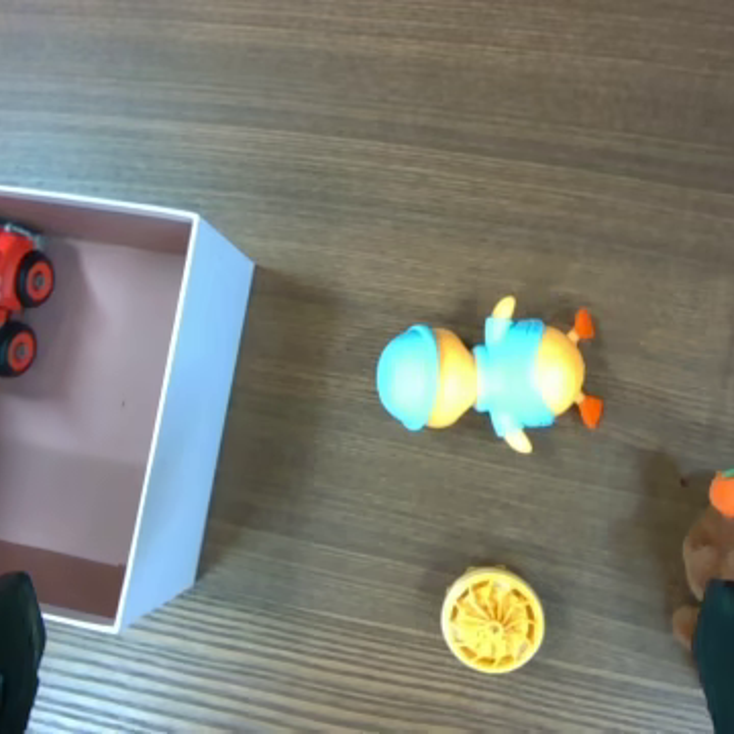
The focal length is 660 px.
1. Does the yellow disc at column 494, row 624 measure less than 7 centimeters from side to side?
Yep
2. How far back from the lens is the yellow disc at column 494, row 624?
Looks like 33.2 centimeters.
